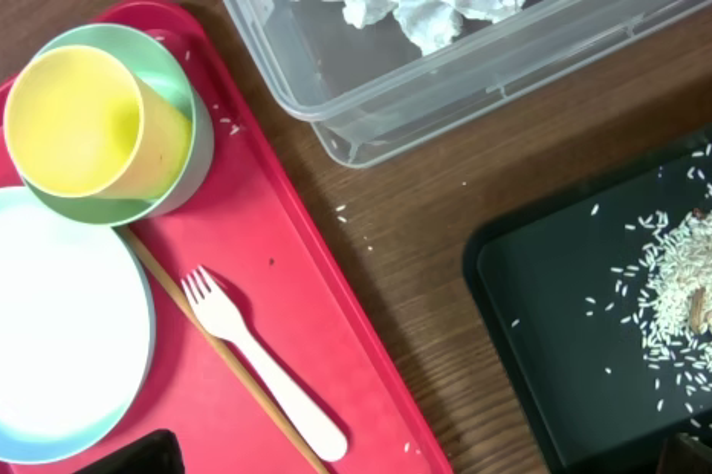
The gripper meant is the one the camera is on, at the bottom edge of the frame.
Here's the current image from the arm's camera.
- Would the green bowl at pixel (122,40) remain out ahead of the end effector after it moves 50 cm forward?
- No.
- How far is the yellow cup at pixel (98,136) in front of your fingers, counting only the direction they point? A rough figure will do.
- Roughly 21 cm.
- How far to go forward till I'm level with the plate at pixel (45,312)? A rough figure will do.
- Roughly 23 cm.
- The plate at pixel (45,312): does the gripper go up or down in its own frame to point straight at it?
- Down.
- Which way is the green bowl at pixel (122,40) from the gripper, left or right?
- Left.
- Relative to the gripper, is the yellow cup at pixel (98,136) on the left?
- Yes.
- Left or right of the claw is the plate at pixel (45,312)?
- Left.
